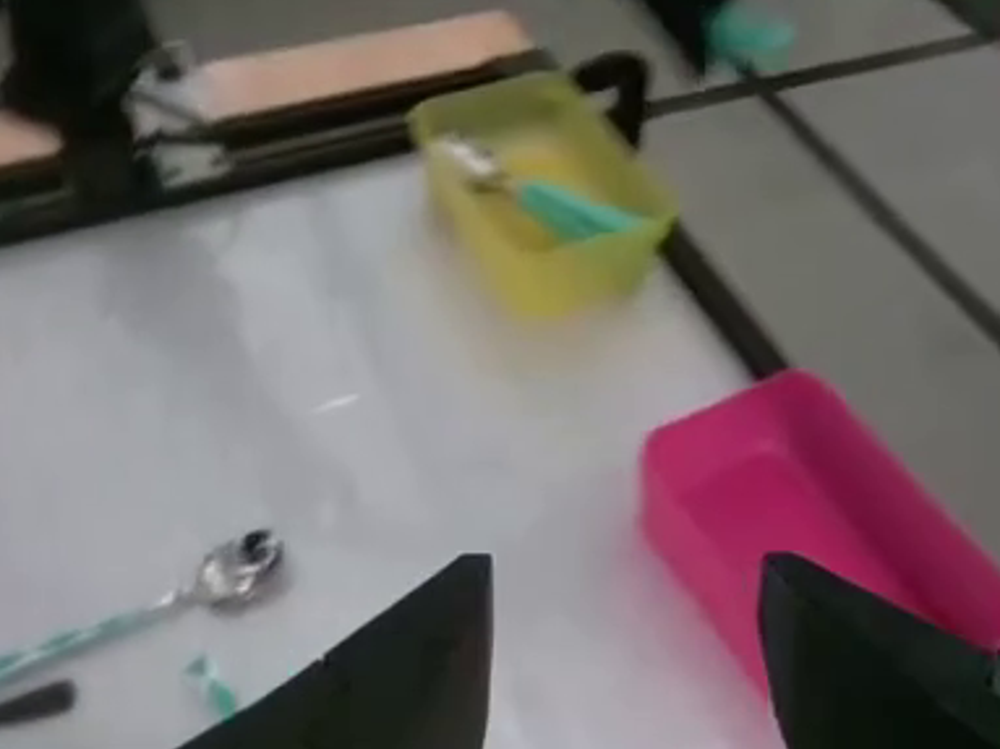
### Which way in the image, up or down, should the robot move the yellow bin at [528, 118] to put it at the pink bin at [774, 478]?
Down

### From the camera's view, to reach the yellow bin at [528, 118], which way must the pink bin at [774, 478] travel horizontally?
Left

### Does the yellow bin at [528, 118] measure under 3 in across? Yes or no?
No

